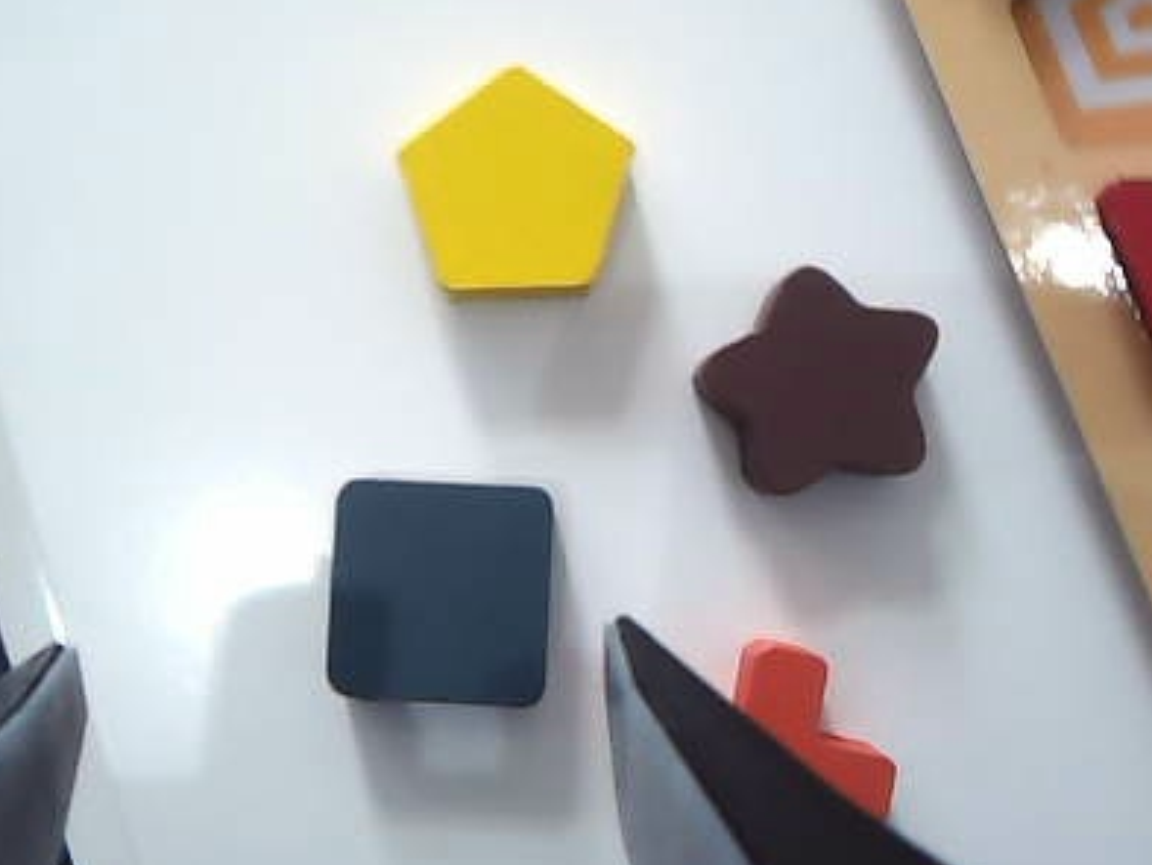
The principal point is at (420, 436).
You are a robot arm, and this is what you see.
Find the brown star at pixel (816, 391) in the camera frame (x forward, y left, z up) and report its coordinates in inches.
[7.6, -2.3, 0.3]

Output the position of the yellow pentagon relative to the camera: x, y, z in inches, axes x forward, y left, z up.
[7.8, -0.5, 1.5]

